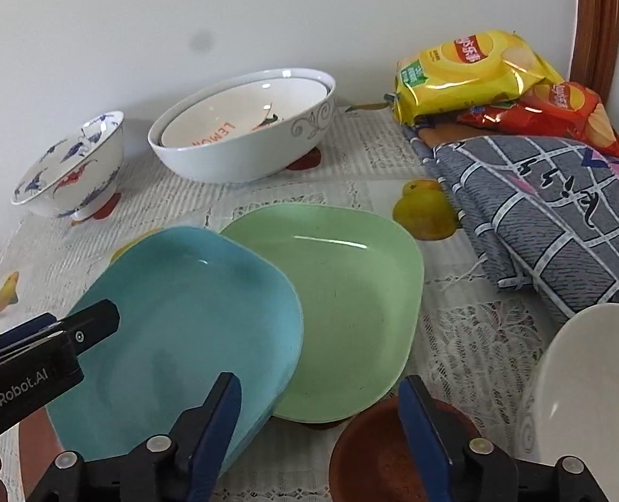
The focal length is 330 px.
the brown dish located at 381,483 camera distance - 12.2 centimetres
the spot at 177,237 z-depth - 18.7 centimetres
deeper object, the green plate located at 344,306 vs the blue plate located at 184,328 - The green plate
depth difference (the spot at 417,115 farther than the spot at 566,387) - 20.2 centimetres
